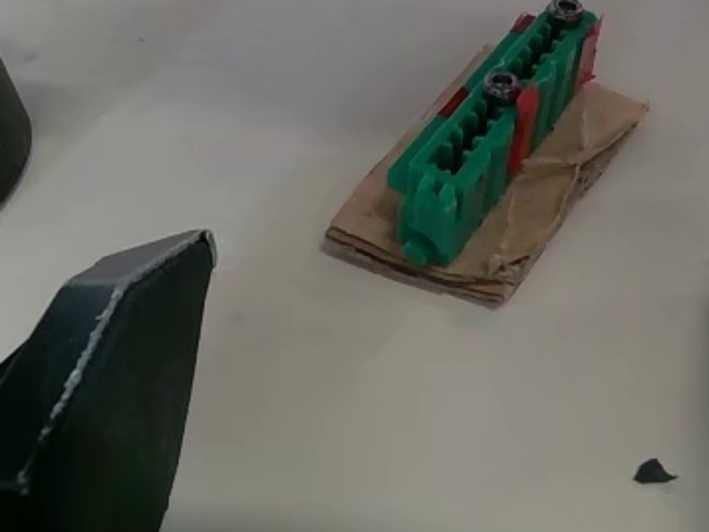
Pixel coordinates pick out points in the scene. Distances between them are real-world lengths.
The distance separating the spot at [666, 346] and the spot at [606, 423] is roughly 1.4 cm.
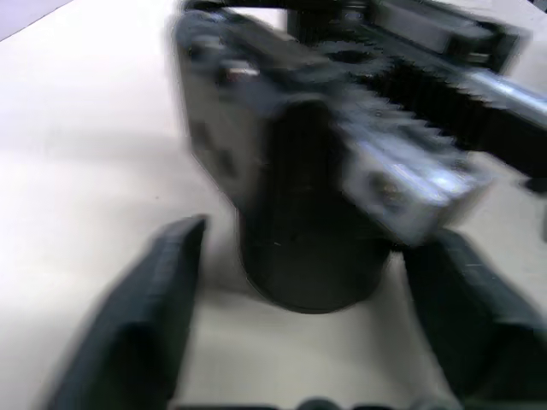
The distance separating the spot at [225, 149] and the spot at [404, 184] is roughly 3.2 cm.
